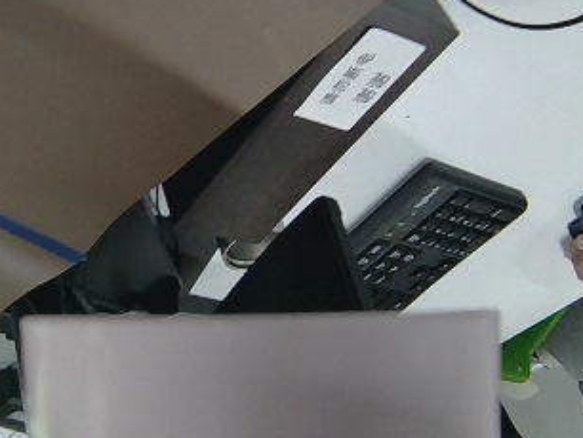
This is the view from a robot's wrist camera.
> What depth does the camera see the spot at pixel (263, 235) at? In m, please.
0.675
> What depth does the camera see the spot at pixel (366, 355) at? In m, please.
0.114
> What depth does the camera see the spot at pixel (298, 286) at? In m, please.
0.545
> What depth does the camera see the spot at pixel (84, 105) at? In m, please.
0.466
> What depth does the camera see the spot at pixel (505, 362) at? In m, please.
1.160
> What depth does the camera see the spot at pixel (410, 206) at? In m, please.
0.798
